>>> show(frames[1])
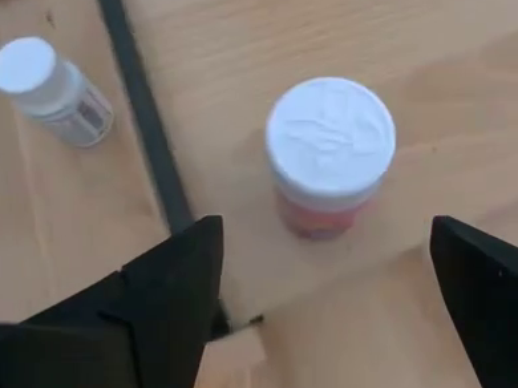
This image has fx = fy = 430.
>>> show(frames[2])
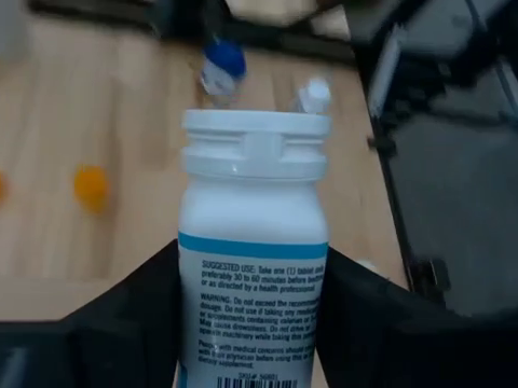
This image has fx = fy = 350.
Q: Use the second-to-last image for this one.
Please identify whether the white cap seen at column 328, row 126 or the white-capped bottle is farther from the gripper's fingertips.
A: The white-capped bottle
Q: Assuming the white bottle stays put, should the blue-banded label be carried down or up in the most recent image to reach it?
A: Up
